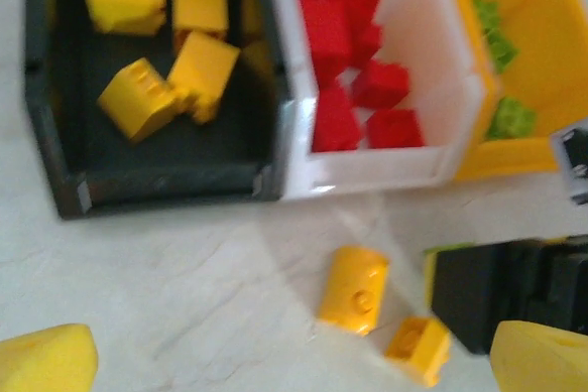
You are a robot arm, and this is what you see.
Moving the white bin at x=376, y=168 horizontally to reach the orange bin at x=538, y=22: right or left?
right
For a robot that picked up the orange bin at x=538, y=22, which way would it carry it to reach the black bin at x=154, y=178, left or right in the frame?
left
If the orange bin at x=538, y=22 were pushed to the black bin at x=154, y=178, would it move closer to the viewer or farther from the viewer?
closer
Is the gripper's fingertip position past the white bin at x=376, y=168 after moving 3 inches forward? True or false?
False
